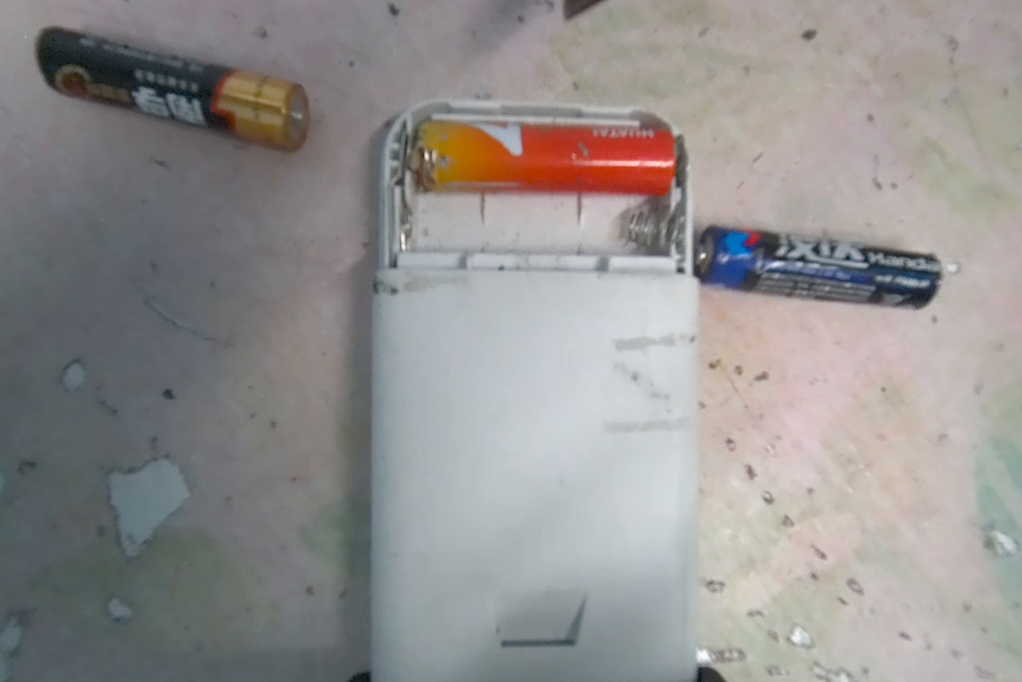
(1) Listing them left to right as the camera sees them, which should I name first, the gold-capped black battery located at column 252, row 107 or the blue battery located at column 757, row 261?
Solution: the gold-capped black battery
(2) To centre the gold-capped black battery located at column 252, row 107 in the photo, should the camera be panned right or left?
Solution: left
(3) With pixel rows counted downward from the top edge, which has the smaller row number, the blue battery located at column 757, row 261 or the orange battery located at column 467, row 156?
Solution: the orange battery
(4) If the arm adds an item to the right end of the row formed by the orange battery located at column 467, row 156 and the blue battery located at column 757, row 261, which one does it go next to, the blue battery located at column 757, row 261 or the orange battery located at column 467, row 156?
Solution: the blue battery
